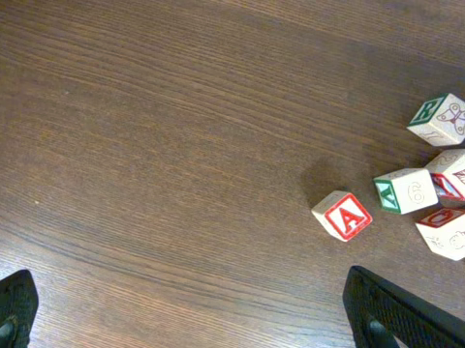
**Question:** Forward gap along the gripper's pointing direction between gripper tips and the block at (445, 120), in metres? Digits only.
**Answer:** 0.173

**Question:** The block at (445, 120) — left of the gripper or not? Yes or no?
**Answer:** no

